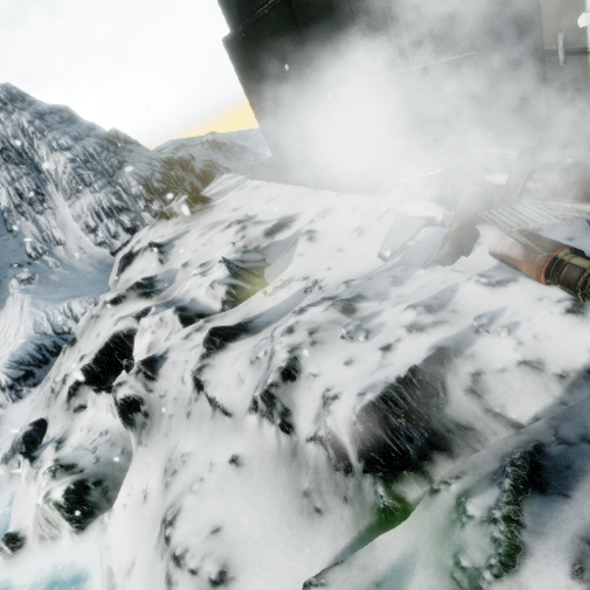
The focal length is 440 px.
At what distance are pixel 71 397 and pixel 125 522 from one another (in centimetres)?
301

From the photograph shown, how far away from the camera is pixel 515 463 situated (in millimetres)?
2345

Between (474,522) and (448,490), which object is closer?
(474,522)

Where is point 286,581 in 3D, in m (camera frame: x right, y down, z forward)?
(-0.06, 2.04, 2.89)

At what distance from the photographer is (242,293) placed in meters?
6.13

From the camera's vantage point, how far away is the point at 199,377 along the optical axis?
4.50m

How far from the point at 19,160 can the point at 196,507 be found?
13.0 m

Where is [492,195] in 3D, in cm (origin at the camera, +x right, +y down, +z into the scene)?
(218, -107, 498)

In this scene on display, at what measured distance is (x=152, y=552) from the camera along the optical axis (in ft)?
12.5

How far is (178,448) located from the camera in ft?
14.4

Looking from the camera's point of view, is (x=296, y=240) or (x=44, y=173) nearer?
(x=296, y=240)

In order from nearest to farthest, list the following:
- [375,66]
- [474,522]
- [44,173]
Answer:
[474,522] → [375,66] → [44,173]

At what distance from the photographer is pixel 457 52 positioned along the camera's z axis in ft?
17.3

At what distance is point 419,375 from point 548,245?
1.62m

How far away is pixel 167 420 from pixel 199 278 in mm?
2595

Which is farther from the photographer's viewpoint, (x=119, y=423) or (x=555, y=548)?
(x=119, y=423)

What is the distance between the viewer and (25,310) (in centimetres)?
1060

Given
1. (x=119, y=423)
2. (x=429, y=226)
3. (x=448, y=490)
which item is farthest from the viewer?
(x=119, y=423)

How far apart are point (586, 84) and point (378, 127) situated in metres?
3.70

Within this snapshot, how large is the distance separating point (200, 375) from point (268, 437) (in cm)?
122

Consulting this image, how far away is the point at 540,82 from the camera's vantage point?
484 centimetres

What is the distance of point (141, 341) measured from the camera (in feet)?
20.6

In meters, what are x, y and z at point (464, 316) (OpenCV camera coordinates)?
(1.39, 0.20, 3.55)
